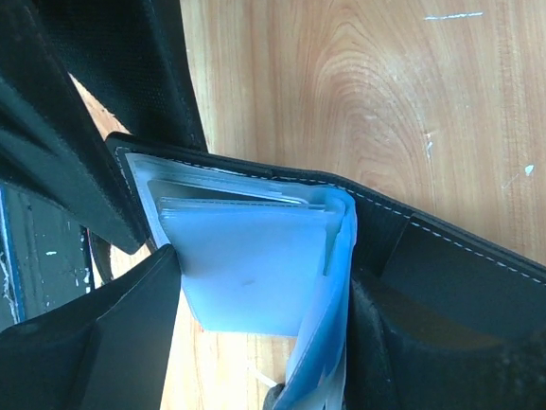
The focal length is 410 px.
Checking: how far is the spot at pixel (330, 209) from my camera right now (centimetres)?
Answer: 11.8 cm or so.
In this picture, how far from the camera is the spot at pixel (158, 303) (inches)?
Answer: That's 4.5 in.
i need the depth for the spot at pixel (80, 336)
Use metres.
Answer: Roughly 0.071 m from the viewpoint.
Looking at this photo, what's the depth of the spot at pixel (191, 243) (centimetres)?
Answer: The depth is 13.3 cm.
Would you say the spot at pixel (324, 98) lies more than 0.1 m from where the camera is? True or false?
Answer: True
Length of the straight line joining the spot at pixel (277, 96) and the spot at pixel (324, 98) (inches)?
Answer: Around 0.9 in, point to point.
